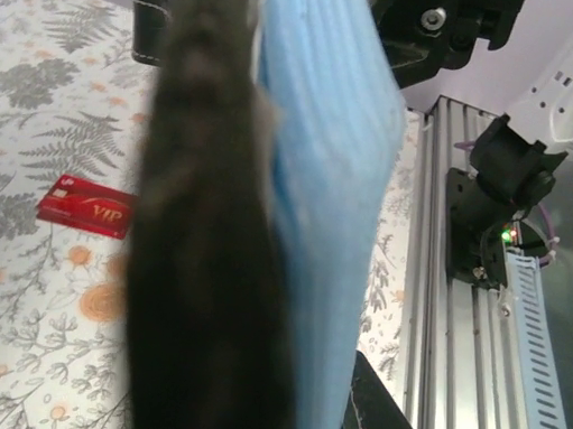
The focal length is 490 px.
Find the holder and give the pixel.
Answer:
[325, 160]

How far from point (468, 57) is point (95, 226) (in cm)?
40.1

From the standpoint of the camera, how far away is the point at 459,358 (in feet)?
1.539

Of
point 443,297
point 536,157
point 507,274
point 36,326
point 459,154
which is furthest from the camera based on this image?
point 459,154

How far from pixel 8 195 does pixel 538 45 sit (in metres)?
0.761

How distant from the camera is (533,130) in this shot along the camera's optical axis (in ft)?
1.580

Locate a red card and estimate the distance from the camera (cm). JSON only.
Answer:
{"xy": [86, 207], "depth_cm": 48.4}

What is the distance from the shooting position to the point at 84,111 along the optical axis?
0.583 m

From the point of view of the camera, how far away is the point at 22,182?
1.600ft

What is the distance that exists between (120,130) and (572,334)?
56.1 centimetres

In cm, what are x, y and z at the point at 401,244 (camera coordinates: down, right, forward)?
(3.5, 13.4, 56.0)

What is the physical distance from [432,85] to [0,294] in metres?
0.709

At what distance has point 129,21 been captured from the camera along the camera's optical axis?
0.755 meters

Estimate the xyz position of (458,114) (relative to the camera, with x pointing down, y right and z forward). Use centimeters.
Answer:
(-16.8, 28.9, 80.4)

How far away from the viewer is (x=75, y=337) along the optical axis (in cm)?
39.3

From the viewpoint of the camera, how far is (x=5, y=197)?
0.470 meters

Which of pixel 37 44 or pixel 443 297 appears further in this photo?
pixel 37 44

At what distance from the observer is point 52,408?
0.353 metres

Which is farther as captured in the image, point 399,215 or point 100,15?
point 100,15
